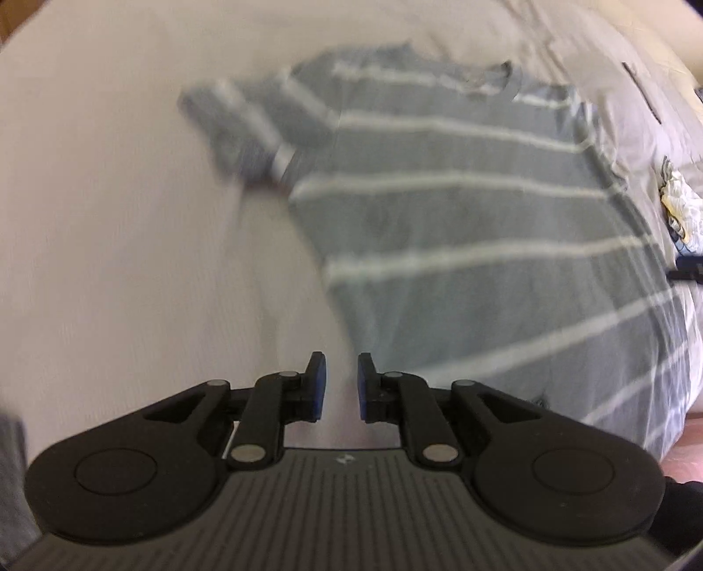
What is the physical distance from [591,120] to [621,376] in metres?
0.399

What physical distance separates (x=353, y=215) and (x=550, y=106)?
1.220 ft

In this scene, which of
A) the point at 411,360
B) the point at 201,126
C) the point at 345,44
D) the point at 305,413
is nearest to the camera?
the point at 305,413

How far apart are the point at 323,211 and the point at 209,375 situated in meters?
0.133

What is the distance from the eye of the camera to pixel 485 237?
0.238 m

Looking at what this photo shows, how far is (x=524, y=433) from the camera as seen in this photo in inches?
2.41

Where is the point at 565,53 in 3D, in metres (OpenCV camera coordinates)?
(0.437, -0.464, 0.420)

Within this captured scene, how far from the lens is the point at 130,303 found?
0.183 metres

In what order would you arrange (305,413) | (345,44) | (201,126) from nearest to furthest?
(305,413)
(201,126)
(345,44)

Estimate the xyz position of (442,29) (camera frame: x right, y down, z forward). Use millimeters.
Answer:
(147, -400, 381)

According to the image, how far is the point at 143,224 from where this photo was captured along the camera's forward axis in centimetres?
20.2

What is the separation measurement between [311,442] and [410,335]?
0.088m

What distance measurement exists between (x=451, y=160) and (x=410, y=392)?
0.245m

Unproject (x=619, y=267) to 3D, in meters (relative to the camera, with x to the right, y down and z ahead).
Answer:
(0.288, -0.018, 0.259)

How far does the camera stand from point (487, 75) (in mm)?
349

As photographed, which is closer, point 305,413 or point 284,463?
point 284,463

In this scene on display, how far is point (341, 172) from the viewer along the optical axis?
0.799 feet

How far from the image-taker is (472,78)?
340 mm

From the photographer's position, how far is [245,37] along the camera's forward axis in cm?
29.5

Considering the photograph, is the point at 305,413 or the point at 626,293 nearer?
the point at 305,413

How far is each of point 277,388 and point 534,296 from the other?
212 millimetres

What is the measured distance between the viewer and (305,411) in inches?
3.62

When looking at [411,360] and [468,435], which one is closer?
[468,435]
